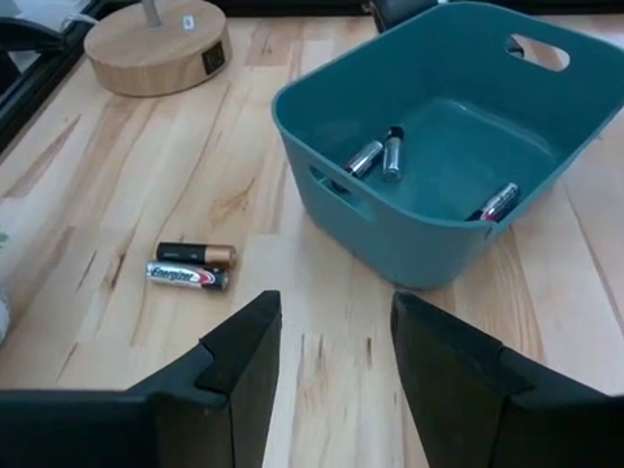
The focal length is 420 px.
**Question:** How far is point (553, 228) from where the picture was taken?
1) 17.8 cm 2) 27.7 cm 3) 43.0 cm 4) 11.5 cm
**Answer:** 2

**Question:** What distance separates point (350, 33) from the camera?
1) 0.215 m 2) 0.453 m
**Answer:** 2

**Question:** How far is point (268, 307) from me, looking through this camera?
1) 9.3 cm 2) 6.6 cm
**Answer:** 1

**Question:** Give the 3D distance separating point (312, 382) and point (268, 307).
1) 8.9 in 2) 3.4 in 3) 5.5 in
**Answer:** 3

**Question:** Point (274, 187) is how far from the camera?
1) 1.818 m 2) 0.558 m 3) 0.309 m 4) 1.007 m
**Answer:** 3

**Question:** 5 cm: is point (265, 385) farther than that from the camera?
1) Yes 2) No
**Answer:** 1

